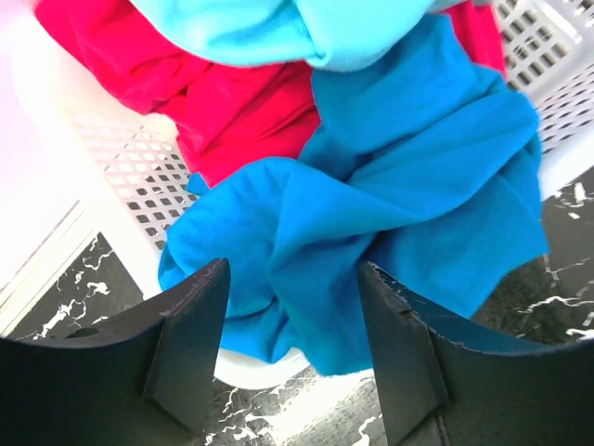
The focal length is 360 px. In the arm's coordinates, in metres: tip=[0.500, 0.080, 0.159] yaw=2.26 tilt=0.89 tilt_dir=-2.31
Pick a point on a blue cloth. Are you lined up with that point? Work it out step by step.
Blue cloth: pixel (413, 180)
Where the gripper would land if lowered straight down: (293, 273)
Offset right in the picture ≈ 0.051 m
Offset up in the picture ≈ 0.042 m
Picture right, in the arm's axes = (cos(yaw), sin(yaw)) = (cos(2.26), sin(2.26)) = (-0.636, 0.772)
Picture up, in the arm's axes = (-sin(yaw), cos(yaw)) = (-0.772, -0.636)
Move = offset right × picture right + offset up × picture up = 0.051 × (-0.636, 0.772) + 0.042 × (-0.772, -0.636) = (-0.065, 0.013) m
Target = tip + move = (0.500, 0.080) + (-0.065, 0.013) = (0.435, 0.093) m
Length of the move = √((-0.065)² + 0.013²) = 0.066 m
Lined up (within 0.02 m)? 0.066 ≥ 0.02, so no
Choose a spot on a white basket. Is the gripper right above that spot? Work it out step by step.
White basket: pixel (131, 178)
Where the gripper would land if lowered straight down: (293, 273)
Offset right in the picture ≈ -0.126 m
Offset up in the picture ≈ 0.052 m
Picture right, in the arm's axes = (cos(yaw), sin(yaw)) = (cos(2.26), sin(2.26)) = (-0.636, 0.772)
Picture up, in the arm's axes = (-sin(yaw), cos(yaw)) = (-0.772, -0.636)
Move = offset right × picture right + offset up × picture up = -0.126 × (-0.636, 0.772) + 0.052 × (-0.772, -0.636) = (0.040, -0.130) m
Target = tip + move = (0.500, 0.080) + (0.040, -0.130) = (0.540, -0.050) m
Length of the move = √(0.040² + (-0.130)²) = 0.136 m
Lined up (within 0.02 m)? 0.136 ≥ 0.02, so no
